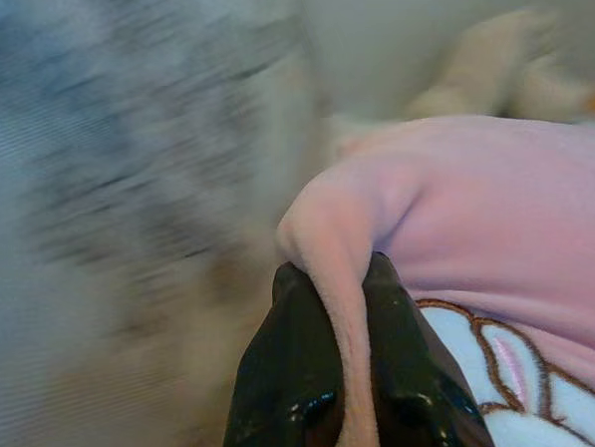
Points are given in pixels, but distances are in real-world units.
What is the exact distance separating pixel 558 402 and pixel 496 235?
4.1 centimetres

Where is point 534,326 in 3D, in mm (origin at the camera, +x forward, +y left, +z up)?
(102, -60, -26)

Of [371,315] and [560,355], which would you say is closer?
[371,315]

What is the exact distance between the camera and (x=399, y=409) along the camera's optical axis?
0.181 feet

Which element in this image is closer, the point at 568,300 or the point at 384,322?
the point at 384,322

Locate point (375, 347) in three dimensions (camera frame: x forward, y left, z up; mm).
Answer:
(62, -12, -19)

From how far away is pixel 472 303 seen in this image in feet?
0.329

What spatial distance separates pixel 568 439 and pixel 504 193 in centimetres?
6.1

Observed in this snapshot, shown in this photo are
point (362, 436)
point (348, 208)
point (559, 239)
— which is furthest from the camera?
point (559, 239)

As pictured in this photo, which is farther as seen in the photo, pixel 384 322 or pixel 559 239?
pixel 559 239

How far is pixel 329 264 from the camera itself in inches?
2.84

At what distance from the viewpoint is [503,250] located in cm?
10.5

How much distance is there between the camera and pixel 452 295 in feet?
0.334

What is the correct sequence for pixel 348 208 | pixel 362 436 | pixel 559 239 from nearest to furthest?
pixel 362 436, pixel 348 208, pixel 559 239

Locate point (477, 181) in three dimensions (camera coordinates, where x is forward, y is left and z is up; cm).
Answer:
(11.3, -5.0, 1.2)

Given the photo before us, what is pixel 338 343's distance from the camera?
0.209 feet

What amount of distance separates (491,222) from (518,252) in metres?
0.010

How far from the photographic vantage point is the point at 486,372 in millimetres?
90

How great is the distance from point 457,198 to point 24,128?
0.450 feet

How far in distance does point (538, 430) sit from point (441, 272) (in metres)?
0.038

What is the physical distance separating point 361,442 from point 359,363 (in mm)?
11

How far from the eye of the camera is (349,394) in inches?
2.38

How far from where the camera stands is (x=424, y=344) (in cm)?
6.1
